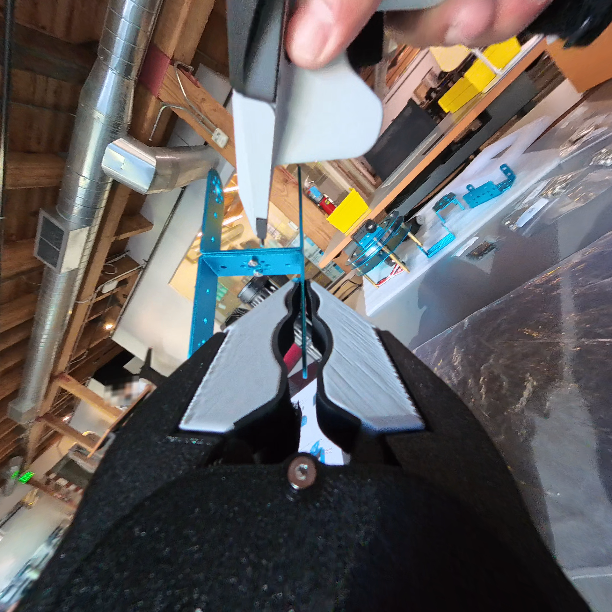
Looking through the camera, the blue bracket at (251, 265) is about 146 mm away.
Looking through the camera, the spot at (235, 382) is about 75 mm away.
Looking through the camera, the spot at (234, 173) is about 4115 mm away.
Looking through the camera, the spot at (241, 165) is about 114 mm away.
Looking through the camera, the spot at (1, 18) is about 1718 mm away.
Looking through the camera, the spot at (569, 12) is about 98 mm away.
